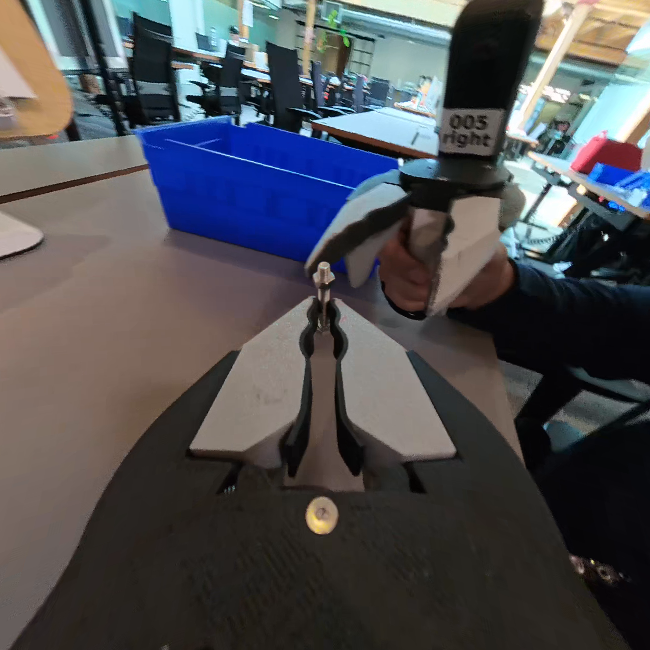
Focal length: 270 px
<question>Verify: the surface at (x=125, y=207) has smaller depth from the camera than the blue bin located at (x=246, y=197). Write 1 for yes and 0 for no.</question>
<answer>0</answer>
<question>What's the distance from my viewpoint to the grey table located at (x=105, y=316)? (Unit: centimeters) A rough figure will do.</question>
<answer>roughly 23 centimeters</answer>
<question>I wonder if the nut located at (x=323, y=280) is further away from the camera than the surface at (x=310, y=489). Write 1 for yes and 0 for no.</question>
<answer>0</answer>
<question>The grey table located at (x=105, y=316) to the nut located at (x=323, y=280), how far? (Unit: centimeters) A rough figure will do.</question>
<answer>roughly 21 centimeters</answer>
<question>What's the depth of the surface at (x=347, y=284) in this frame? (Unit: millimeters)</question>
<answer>roughly 328 millimeters</answer>
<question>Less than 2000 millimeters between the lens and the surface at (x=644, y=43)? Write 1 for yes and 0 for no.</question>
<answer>0</answer>
